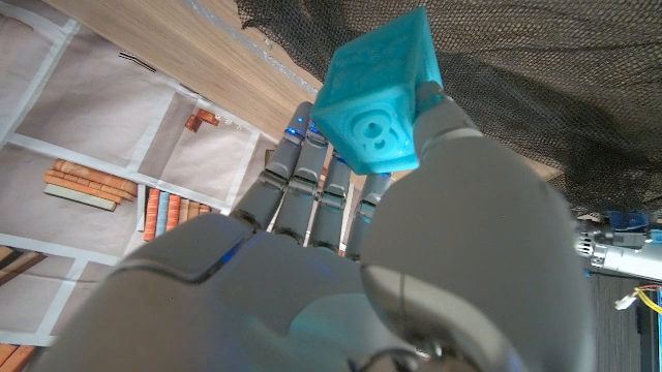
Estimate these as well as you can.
Q1. Say the depth of point <545, 67>. Give it in centimetres. No need to be exact.
A1. 23 cm

Q2. So how far away from us is point <139, 211> in this picture (centimetres)? No need to be exact.
A2. 47 cm

Q3. Estimate the camera's range to point <543, 41>. Give it in centimetres. No need to be exact.
A3. 21 cm

Q4. Is point <492, 48> nearer the camera than point <270, 68>, or is it the reverse?
A4. point <492, 48>

Q5. Distance of point <543, 41> relative to point <492, 48> (centimetres)? No need to be exact.
A5. 4 cm

Q6. 140 cm — is point <258, 121> closer than that to the camera?
A6. yes

Q7. What's the distance from my viewpoint to point <190, 123> (centimetres)? No need to be exact.
A7. 52 cm

